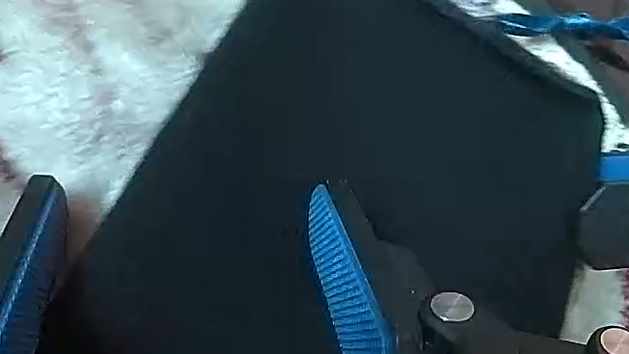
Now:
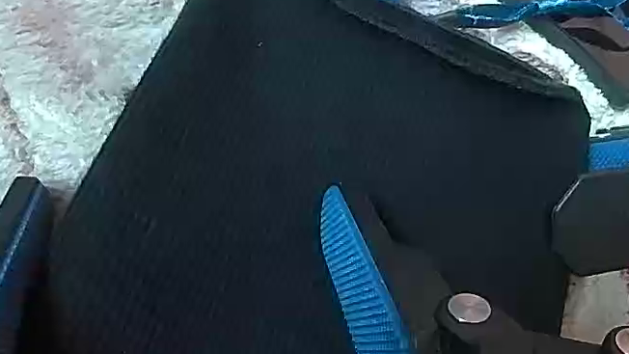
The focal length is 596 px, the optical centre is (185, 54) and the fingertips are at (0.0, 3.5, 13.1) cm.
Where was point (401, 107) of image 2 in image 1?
[446, 93]
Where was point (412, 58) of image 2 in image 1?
[467, 48]
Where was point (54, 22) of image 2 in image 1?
out of view
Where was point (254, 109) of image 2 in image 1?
[322, 78]
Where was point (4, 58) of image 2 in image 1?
[90, 10]
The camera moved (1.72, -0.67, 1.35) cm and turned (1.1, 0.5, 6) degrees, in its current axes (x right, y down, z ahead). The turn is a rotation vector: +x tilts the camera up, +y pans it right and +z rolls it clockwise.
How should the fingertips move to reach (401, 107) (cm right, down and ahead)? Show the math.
Same point in image 1: (446, 93)
Lens distortion: too large to triangulate
Depth ≈ 13.2 cm
Right of the camera ≈ 5.0 cm
Down from the camera ≈ 1.2 cm
From the fingertips = (right, down, depth) - fingertips = (5.0, 1.2, 13.2) - (0.0, 3.5, 13.1) = (5.0, -2.3, 0.1) cm
Would the fingertips close on that exact spot? no
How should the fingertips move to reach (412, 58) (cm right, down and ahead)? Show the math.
Same point in image 1: (467, 48)
Lens distortion: too large to triangulate
Depth ≈ 13.9 cm
Right of the camera ≈ 5.6 cm
Down from the camera ≈ 0.1 cm
From the fingertips = (right, down, depth) - fingertips = (5.6, 0.1, 13.9) - (0.0, 3.5, 13.1) = (5.6, -3.4, 0.8) cm
Would the fingertips close on that exact spot? no
